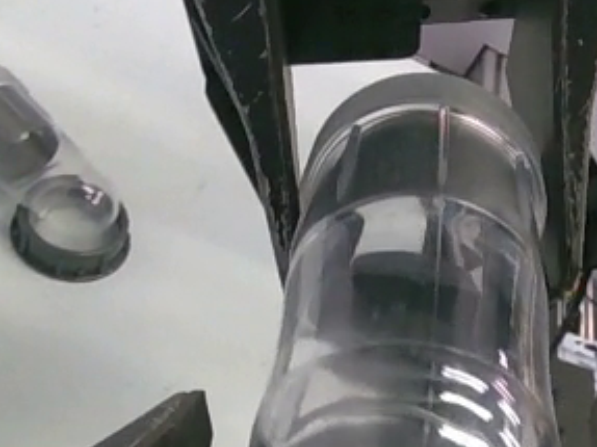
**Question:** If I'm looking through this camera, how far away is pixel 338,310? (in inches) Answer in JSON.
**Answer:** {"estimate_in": 5.2}

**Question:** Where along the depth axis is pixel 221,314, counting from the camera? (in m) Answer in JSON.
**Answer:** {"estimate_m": 0.518}

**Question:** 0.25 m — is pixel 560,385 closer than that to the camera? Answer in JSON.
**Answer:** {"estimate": false}

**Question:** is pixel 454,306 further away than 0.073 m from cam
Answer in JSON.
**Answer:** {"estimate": true}

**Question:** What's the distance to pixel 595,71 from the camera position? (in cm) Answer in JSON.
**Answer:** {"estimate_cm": 16.9}

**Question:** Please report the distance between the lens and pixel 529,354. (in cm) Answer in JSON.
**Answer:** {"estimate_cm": 12.9}

